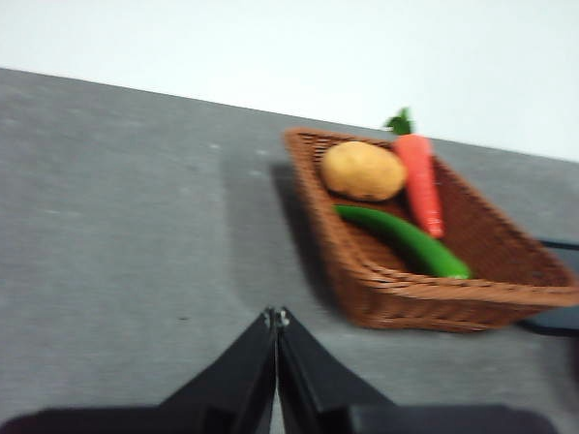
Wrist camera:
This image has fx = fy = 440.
Query: How far away along the pointing direction is the red-orange carrot from the gripper fingertips?
a) 67 cm b) 35 cm
Result: b
Query: How close are the fingertips to the brown wicker basket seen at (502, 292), distance-wise?
a) 14 cm b) 5 cm c) 22 cm d) 9 cm
Result: c
Query: Compute the distance along the gripper's forward axis from the finger tips to the slim dark green pepper.
a) 38 cm b) 96 cm c) 61 cm d) 24 cm
Result: d
Query: Is the robot's tool lined up with the yellow-orange fruit, allowing 4.6 cm of error?
a) No b) Yes
Result: a
